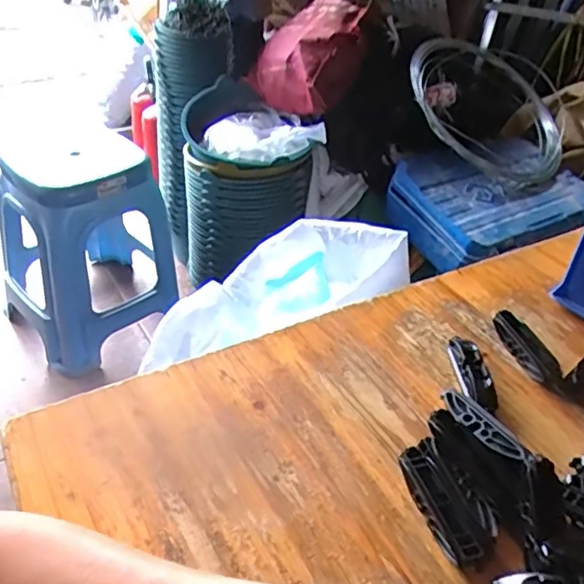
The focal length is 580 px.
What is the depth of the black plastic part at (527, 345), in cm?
47.5
